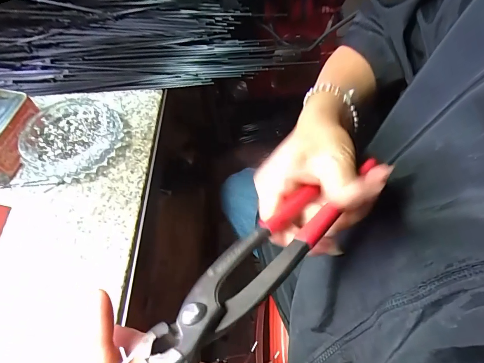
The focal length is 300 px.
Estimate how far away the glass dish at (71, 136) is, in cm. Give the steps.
Edges: (18, 141), (124, 141)
Physical span ≈ 13.9 cm
Apparent span = 124 - 18 = 106 px
Distance from the camera = focal length · physical span / apparent span = 300 · 13.9 / 106 = 39.3 cm
